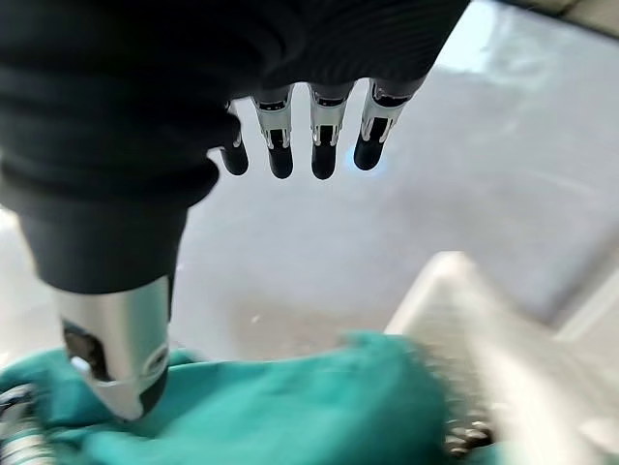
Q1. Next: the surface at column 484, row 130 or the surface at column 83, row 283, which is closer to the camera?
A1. The surface at column 83, row 283.

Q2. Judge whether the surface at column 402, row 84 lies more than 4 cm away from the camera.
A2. Yep.

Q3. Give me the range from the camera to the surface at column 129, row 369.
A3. 7.7 cm.

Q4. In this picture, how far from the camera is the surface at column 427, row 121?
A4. 35.3 cm.

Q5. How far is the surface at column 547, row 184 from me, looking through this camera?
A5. 31.3 cm.

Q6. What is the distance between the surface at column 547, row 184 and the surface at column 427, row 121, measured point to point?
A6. 13.9 cm.

